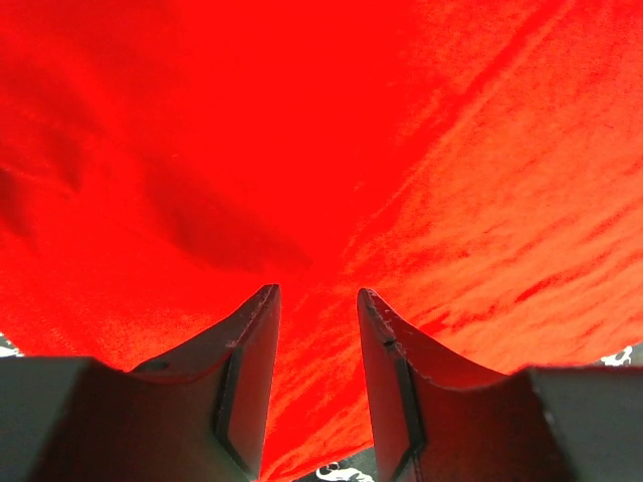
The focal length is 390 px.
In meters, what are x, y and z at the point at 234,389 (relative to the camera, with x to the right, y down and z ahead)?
(-0.017, 0.028, 0.077)

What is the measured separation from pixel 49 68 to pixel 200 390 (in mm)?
107

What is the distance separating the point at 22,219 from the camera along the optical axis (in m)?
0.13

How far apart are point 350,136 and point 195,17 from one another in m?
0.06

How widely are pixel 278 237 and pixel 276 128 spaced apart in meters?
0.04

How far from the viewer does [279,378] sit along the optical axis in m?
0.20

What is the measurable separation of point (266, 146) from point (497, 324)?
0.17m

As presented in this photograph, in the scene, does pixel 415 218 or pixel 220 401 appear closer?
pixel 220 401

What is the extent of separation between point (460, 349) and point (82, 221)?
0.20 metres

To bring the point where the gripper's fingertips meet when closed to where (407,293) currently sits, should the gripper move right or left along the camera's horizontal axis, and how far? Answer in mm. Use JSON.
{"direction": "right", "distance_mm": 43}

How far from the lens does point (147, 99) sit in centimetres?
11.9

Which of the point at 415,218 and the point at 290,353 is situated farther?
the point at 290,353

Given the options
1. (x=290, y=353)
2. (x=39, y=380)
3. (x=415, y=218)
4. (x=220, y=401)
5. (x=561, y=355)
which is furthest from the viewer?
(x=561, y=355)

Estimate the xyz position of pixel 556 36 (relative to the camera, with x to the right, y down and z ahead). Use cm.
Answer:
(8.5, -7.6, 14.2)

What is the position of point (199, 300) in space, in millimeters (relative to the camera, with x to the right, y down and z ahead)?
(-52, 23, 164)

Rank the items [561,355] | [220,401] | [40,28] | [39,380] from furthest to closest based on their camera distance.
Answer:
[561,355] > [40,28] > [220,401] > [39,380]

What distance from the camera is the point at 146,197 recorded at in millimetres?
135

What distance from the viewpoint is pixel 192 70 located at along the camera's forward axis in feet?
0.39

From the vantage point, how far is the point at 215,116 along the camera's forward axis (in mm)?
127

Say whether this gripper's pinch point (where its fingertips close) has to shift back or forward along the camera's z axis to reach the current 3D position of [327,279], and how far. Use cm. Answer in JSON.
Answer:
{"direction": "forward", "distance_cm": 2.5}

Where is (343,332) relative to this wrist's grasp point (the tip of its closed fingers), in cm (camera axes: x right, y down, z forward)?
(1.2, 2.5, 4.7)

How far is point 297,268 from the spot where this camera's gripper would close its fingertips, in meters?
0.02

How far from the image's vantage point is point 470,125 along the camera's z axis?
0.498 feet

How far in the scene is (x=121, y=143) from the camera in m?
0.12

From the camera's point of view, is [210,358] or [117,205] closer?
[210,358]

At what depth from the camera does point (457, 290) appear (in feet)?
0.66

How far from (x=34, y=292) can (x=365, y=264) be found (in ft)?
0.43
